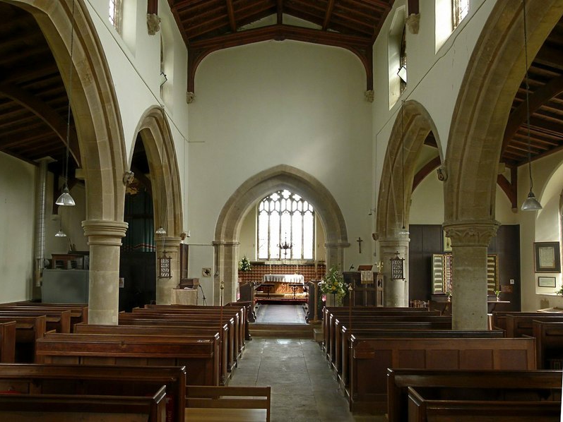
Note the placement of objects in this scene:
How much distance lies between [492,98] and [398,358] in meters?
3.47

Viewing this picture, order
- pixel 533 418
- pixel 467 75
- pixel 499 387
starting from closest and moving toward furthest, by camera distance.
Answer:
1. pixel 533 418
2. pixel 499 387
3. pixel 467 75

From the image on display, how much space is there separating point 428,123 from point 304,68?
5.55 m

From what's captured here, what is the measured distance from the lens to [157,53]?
10131mm

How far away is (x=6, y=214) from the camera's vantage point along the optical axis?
11215 mm

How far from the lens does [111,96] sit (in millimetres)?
7288

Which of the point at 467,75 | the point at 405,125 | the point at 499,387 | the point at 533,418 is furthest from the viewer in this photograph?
the point at 405,125

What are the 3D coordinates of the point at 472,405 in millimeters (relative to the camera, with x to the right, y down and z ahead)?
(1043, 1065, 2921)

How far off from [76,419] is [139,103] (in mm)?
6906

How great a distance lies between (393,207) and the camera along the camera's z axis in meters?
11.9

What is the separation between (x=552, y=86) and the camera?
8089mm

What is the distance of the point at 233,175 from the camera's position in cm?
1341

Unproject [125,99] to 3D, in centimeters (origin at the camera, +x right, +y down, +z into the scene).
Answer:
(-236, -168, 806)

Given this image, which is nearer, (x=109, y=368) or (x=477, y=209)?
(x=109, y=368)

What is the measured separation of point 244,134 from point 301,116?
1.54m

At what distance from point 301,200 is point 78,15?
14.7 m

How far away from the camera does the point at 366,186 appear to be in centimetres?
1338

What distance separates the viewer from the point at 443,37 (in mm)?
8291

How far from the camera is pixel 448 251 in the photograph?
14.0 m

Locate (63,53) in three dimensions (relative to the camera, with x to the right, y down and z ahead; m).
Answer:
(-2.63, -1.90, 6.43)

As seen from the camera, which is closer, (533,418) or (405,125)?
(533,418)

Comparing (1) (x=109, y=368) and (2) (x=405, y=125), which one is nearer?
(1) (x=109, y=368)

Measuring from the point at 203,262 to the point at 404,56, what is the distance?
6749 mm
